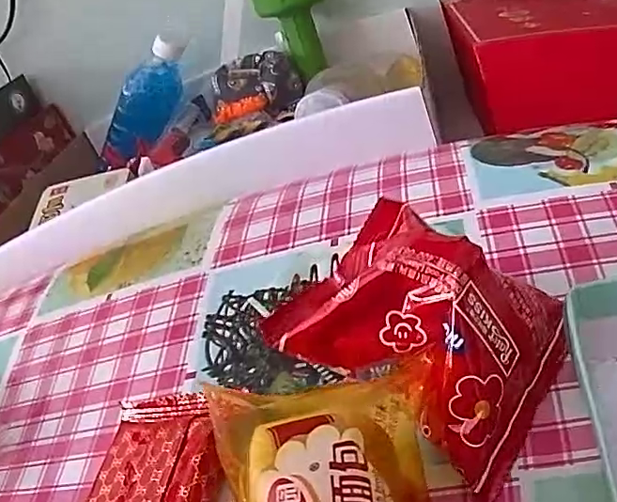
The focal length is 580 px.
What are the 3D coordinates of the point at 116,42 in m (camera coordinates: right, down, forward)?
(-0.221, -0.262, 0.635)

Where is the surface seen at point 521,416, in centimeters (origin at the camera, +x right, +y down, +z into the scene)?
(6.0, 4.4, 14.8)

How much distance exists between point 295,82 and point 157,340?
1.273 ft

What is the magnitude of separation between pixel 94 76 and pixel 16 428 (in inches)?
20.58

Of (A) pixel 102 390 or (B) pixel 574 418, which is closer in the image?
(B) pixel 574 418

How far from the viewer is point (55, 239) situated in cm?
39.8

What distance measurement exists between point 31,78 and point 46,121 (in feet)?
0.22

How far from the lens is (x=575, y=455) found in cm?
14.3

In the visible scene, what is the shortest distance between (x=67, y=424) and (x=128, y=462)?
0.07m

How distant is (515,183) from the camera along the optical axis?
24.7 centimetres

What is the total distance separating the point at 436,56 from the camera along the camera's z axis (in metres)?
0.60

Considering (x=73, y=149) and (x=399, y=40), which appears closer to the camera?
(x=399, y=40)

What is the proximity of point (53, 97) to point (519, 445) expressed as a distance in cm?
70.2

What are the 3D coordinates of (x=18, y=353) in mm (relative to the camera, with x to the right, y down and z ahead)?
(-165, 48, 297)

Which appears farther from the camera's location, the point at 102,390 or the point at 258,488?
the point at 102,390

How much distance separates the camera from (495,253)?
21.8 cm

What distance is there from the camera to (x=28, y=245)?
1.329 ft

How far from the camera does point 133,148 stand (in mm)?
597

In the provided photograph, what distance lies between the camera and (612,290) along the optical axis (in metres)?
0.15

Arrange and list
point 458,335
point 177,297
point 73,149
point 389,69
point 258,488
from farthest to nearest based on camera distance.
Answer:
point 73,149 → point 389,69 → point 177,297 → point 458,335 → point 258,488

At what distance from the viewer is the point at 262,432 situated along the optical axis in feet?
0.40

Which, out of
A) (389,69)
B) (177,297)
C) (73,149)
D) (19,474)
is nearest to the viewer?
(19,474)

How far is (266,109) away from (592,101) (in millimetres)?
303
